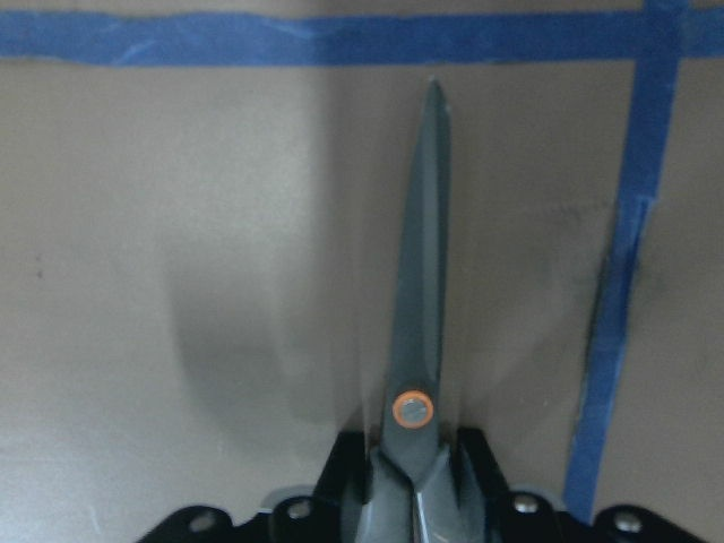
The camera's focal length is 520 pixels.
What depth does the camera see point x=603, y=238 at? about 0.132 meters
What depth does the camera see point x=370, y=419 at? about 0.150 meters
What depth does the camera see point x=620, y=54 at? about 0.117 meters
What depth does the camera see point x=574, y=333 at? about 0.142 meters
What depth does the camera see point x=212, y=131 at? about 0.121 meters
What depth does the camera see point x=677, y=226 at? about 0.132 meters
